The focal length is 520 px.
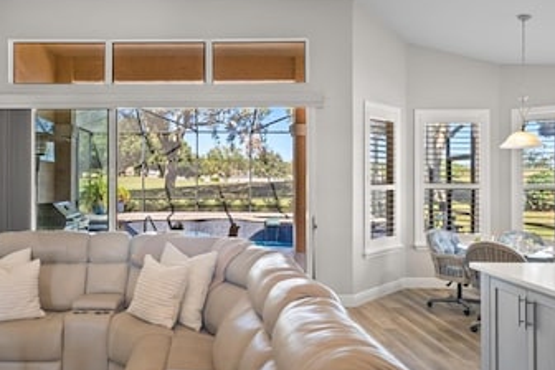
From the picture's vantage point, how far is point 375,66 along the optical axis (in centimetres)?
614

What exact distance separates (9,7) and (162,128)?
2.10 m

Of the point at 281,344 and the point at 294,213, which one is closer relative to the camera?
the point at 281,344

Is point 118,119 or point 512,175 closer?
point 118,119

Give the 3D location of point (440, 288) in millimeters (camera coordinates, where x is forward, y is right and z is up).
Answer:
(6765, 1944, -1272)

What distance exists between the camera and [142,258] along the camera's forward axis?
3.76 m

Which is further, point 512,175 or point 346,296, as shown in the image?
point 512,175

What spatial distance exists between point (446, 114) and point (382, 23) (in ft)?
4.73

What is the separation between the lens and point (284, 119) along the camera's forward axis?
5.95 meters

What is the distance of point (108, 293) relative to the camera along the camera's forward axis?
3631mm

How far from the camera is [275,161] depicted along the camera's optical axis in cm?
602

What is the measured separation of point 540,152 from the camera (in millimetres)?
6901

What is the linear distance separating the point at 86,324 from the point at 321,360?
2366mm

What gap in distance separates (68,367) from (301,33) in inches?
158

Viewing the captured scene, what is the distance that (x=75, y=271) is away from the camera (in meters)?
3.66

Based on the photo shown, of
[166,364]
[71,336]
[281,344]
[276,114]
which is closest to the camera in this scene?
[281,344]

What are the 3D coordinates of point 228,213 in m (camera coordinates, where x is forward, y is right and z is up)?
(6.07, -0.60, -0.34)

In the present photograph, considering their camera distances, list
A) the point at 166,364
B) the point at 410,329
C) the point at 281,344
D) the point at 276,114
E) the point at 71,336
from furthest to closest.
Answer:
the point at 276,114 → the point at 410,329 → the point at 71,336 → the point at 166,364 → the point at 281,344

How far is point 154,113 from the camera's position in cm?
558

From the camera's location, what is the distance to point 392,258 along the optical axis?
650 centimetres

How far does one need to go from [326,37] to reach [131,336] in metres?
3.80

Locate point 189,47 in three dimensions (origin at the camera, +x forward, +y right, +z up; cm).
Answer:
(554, -98, 150)

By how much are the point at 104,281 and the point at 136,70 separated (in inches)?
104
